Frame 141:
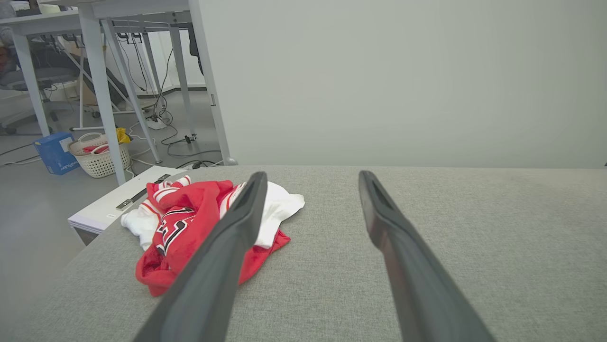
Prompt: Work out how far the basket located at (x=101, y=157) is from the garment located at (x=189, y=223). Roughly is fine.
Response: 126cm

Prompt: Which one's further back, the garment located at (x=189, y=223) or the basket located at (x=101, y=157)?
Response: the basket

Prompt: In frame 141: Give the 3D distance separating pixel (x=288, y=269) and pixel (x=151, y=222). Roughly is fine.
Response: 21cm

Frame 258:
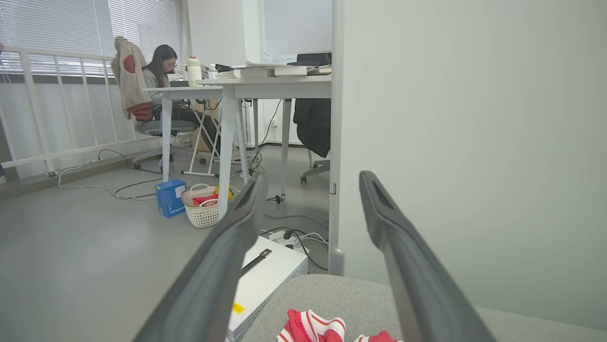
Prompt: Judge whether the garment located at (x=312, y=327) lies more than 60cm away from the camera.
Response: no

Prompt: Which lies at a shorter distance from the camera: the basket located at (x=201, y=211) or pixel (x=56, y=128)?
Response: the basket located at (x=201, y=211)

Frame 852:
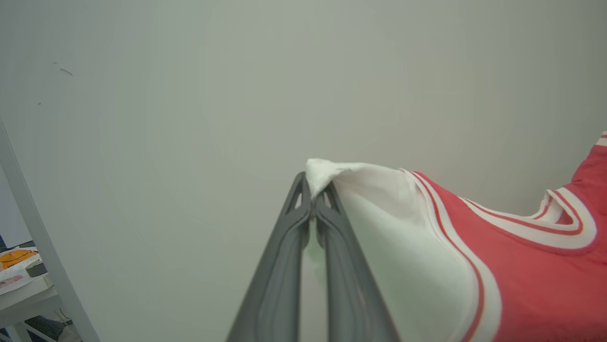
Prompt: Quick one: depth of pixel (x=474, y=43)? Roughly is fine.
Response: 35cm

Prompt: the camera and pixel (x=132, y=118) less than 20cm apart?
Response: no

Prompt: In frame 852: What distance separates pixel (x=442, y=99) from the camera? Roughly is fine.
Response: 33cm

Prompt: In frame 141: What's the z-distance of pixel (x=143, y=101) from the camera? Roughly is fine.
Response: 242cm

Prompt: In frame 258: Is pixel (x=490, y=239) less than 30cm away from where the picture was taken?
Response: no

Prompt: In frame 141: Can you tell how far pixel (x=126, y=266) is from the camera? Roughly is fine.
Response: 28cm

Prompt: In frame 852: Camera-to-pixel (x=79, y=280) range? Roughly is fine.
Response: 35cm

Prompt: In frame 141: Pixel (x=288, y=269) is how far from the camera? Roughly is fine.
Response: 26cm

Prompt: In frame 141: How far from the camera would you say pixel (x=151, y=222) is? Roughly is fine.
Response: 32cm

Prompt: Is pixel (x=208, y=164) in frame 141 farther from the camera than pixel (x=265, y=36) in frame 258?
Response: no

